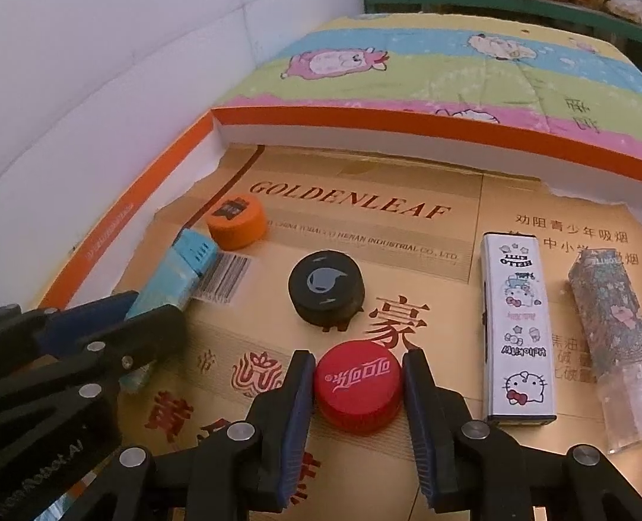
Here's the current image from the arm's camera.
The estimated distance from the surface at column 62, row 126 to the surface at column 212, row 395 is 0.225 meters.
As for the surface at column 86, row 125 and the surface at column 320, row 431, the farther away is the surface at column 86, row 125.
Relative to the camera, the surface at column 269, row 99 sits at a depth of 0.307 meters.
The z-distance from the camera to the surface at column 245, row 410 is 0.127 meters.
